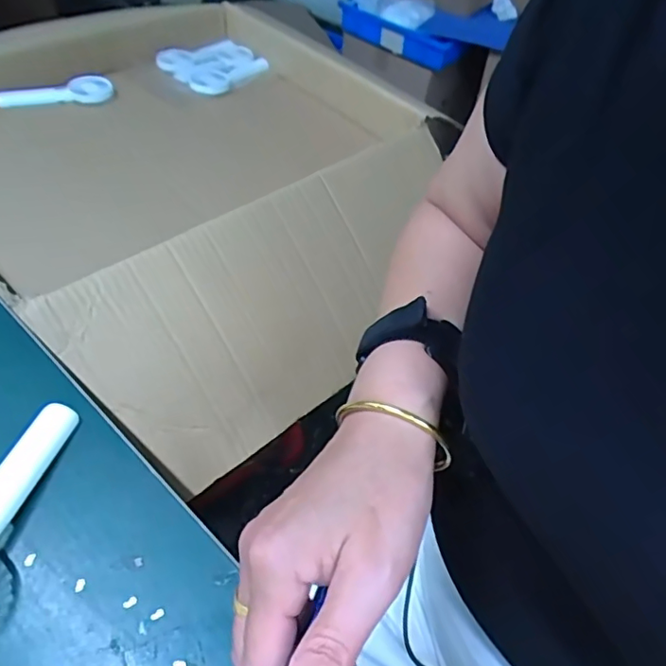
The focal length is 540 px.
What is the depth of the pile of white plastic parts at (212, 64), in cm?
78.0
